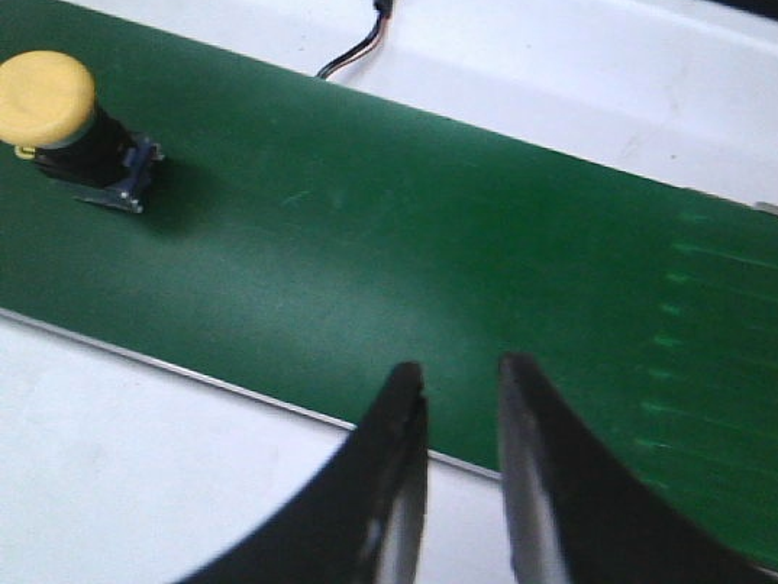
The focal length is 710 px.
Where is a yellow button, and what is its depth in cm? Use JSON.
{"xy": [47, 87], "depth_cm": 24.5}
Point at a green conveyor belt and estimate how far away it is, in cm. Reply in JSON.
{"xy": [329, 235], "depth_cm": 31.4}
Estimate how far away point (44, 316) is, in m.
0.295
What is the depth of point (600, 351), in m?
0.303
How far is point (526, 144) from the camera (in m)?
0.334
